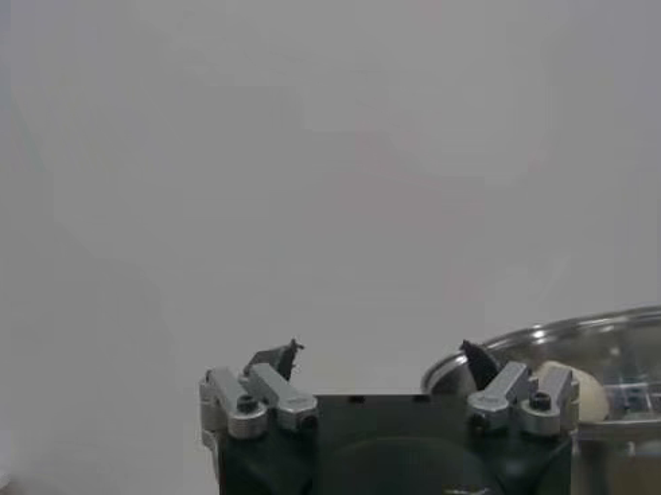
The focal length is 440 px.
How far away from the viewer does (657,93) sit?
70.3 centimetres

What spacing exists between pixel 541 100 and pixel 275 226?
0.474m

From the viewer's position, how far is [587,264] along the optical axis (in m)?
0.690

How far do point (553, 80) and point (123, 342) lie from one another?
31.05 inches

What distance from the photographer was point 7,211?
26.42 inches

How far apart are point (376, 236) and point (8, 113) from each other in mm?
571

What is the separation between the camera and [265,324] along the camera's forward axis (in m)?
0.679

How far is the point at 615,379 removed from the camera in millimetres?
404

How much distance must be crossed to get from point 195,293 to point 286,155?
0.249 m

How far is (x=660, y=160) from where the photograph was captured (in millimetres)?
700

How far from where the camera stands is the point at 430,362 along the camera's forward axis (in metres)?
0.682

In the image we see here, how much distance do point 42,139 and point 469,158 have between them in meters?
0.644

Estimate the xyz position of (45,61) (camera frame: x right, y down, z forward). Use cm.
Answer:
(-42.0, -27.5, 67.5)

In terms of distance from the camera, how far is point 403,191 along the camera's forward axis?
68.8 centimetres

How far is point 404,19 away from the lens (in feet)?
2.266

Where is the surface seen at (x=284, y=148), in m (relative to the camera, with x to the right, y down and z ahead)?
(-0.069, -0.151, 0.684)

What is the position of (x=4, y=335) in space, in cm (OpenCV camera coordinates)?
(-47.3, 12.8, 66.8)

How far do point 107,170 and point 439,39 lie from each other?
0.549m
